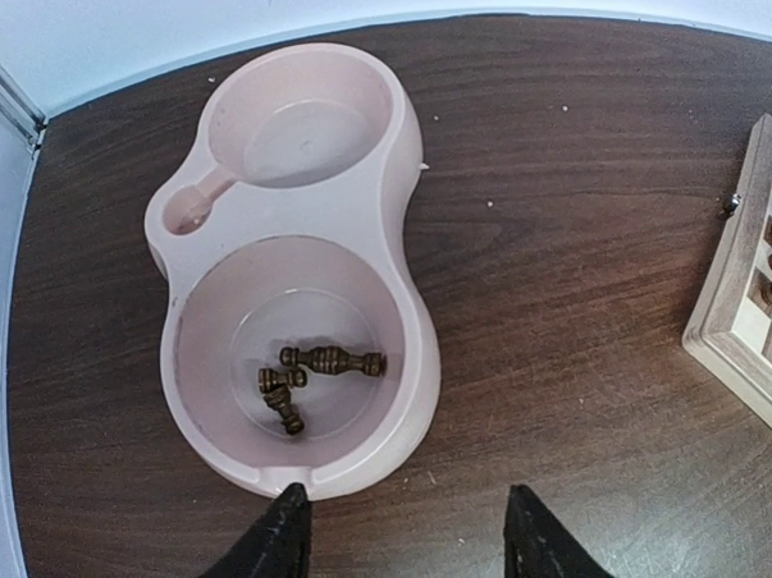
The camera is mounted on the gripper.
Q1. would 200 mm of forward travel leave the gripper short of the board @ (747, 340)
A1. no

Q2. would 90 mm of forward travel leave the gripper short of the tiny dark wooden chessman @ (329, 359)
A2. yes

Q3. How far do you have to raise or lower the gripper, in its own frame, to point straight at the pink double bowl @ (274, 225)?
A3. up 23 mm

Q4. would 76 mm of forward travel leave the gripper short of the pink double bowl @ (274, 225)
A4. yes

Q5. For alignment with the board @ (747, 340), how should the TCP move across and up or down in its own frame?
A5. right 232 mm, then down 44 mm

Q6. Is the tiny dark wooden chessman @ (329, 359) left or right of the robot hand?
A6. left

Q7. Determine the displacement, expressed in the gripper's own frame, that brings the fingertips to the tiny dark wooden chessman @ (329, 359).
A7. left 44 mm, then down 47 mm, then forward 131 mm

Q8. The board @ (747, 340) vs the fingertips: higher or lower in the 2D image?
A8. higher

